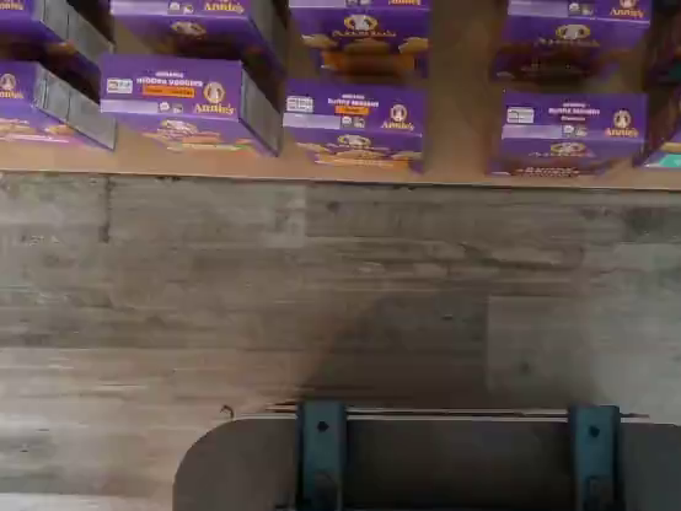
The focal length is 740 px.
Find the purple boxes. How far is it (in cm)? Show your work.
Pixel: (357, 123)
Opposite edges: (284, 117), (423, 128)
Span in the image = √((423 − 284)² + (128 − 117)²) = 139 px
Real span ≈ 13.7 cm
Depth = focal length × real span / span in the image = 740 × 13.7 / 139 = 72.9 cm
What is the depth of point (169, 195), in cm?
100.8
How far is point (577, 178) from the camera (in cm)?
91.7
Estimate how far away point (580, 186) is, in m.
0.935
